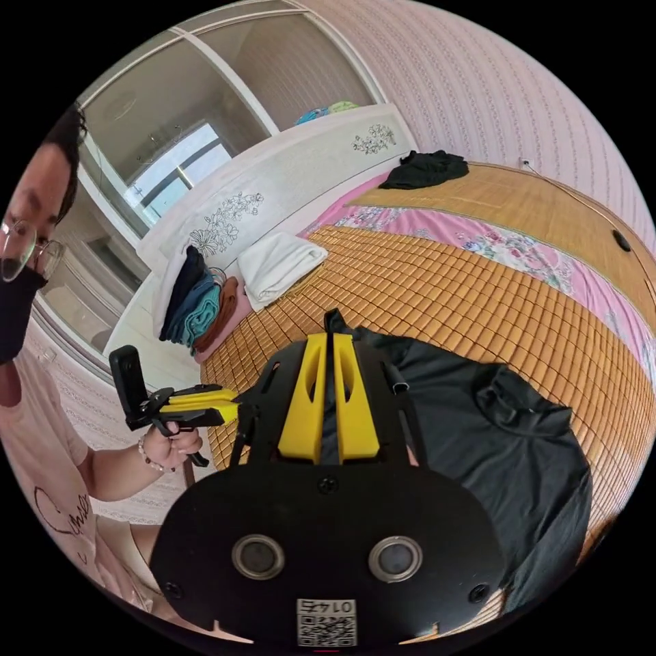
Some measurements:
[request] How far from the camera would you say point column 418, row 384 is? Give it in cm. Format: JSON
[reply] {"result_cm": 27.2}
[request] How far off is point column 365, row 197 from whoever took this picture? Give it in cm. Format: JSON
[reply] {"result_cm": 83.2}
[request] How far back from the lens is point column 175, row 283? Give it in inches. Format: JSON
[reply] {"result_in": 18.3}
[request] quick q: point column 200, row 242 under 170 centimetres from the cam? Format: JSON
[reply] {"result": true}
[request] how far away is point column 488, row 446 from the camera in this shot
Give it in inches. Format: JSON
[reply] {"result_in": 7.2}
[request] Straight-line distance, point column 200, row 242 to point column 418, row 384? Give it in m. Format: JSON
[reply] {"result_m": 0.989}
